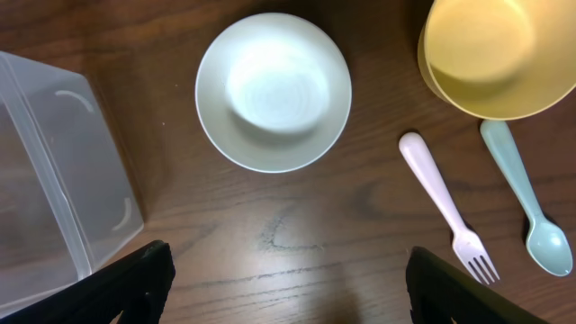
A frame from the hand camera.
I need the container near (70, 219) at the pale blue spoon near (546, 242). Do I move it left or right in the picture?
right

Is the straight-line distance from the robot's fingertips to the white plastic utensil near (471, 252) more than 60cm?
no

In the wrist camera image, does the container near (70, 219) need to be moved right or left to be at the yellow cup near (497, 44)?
right

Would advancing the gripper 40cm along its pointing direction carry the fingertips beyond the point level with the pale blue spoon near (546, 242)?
yes

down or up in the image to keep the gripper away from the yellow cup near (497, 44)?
down

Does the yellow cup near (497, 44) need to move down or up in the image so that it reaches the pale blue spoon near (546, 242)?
down

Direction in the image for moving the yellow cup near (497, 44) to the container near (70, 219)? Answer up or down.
down

